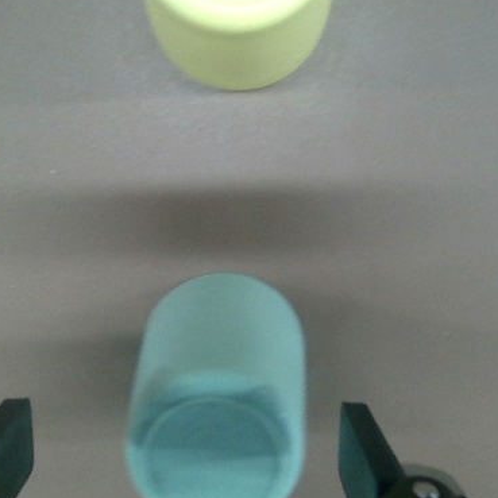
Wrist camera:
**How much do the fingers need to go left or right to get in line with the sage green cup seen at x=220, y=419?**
About 9 mm to the right, I think.

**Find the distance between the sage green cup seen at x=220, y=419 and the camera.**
Roughly 159 mm.

